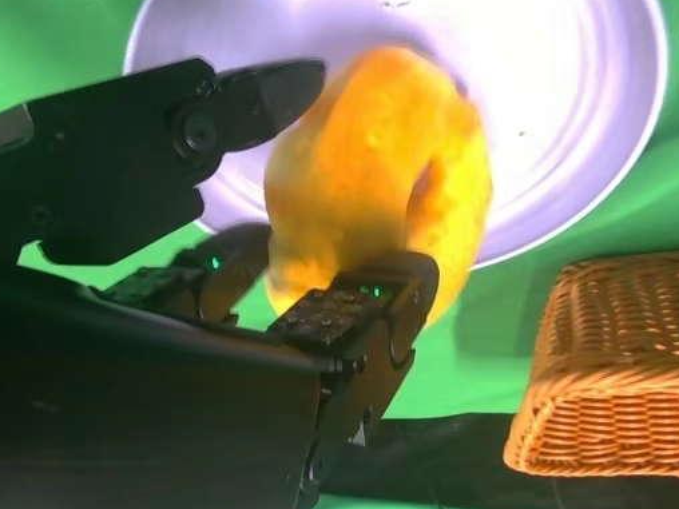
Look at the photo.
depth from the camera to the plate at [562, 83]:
199 millimeters
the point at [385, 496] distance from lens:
754 millimeters
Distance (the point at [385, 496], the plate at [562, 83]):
694 millimeters
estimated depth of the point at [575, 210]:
233 millimeters
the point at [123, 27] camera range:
188 millimeters
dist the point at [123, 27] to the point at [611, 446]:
384 millimeters
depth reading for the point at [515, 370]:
426 millimeters
